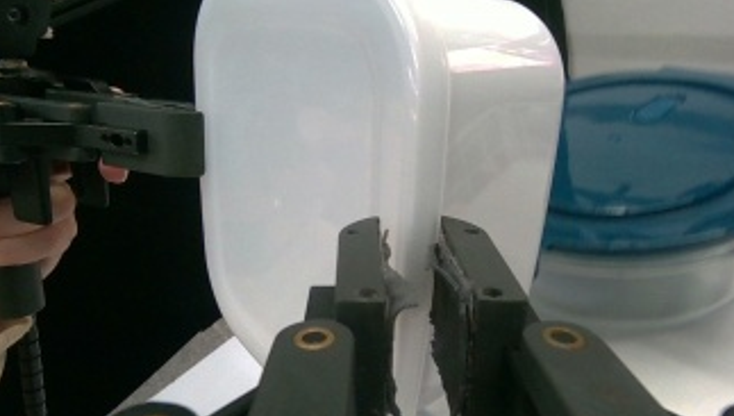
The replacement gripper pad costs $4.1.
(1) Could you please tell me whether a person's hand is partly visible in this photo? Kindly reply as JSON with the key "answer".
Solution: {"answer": "yes"}
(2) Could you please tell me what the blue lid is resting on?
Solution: A clear container
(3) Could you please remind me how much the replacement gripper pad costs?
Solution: The replacement gripper pad costs $4.1.
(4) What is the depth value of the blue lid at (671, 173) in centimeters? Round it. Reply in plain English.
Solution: From the viewpoint of this photo, the blue lid at (671, 173) is 20 cm away.
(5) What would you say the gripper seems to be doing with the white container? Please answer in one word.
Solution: Holding
